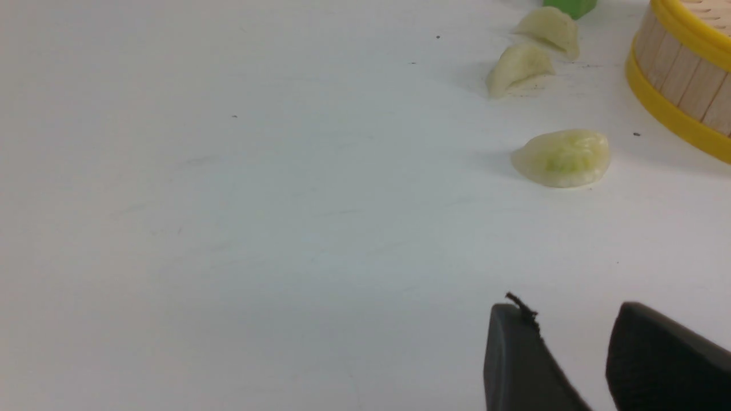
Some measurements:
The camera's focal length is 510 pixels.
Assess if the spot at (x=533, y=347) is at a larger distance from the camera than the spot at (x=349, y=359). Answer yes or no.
no
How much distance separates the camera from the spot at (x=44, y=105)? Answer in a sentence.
The spot at (x=44, y=105) sits about 0.360 m away.
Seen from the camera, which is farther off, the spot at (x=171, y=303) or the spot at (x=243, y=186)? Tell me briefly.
the spot at (x=243, y=186)
